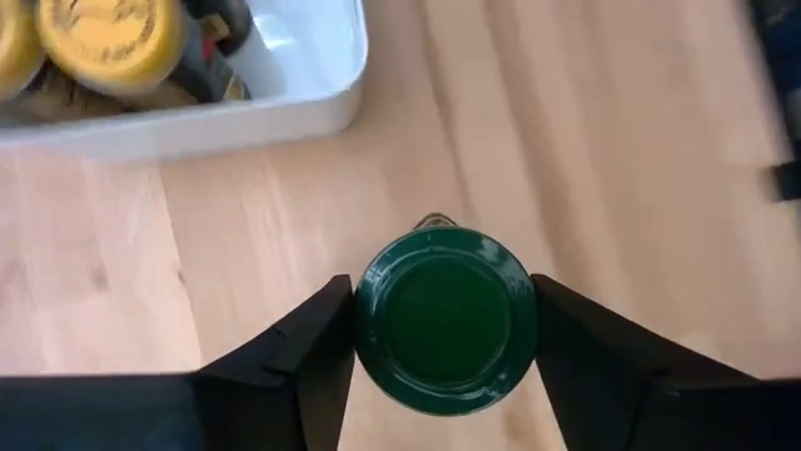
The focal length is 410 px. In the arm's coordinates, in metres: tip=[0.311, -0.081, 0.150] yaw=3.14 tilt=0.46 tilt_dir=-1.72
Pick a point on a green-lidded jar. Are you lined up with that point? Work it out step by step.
Green-lidded jar: pixel (446, 300)
Where the gripper would land: (441, 300)
Offset right in the picture ≈ -0.002 m
Offset up in the picture ≈ 0.001 m
Picture right, in the arm's axes = (cos(yaw), sin(yaw)) = (cos(3.14), sin(3.14)) = (-1.000, 0.002)
Picture up, in the arm's axes = (-sin(yaw), cos(yaw)) = (-0.002, -1.000)
Move = offset right × picture right + offset up × picture up = -0.002 × (-1.000, 0.002) + 0.001 × (-0.002, -1.000) = (0.002, -0.001) m
New position = tip + move = (0.311, -0.081) + (0.002, -0.001) = (0.313, -0.082) m
Length of the move = √(0.002² + (-0.001)²) = 0.002 m
Lined up (within 0.02 m)? 0.002 < 0.02, so yes
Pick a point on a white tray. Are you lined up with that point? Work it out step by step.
White tray: pixel (298, 62)
Where the gripper would land: (441, 300)
Offset right in the picture ≈ -0.069 m
Offset up in the picture ≈ 0.146 m
Picture right, in the arm's axes = (cos(yaw), sin(yaw)) = (cos(3.14), sin(3.14)) = (-1.000, 0.002)
Picture up, in the arm's axes = (-sin(yaw), cos(yaw)) = (-0.002, -1.000)
Move = offset right × picture right + offset up × picture up = -0.069 × (-1.000, 0.002) + 0.146 × (-0.002, -1.000) = (0.069, -0.146) m
New position = tip + move = (0.311, -0.081) + (0.069, -0.146) = (0.380, -0.227) m
Length of the move = √(0.069² + (-0.146)²) = 0.161 m
Lined up (within 0.02 m)? 0.161 ≥ 0.02, so no
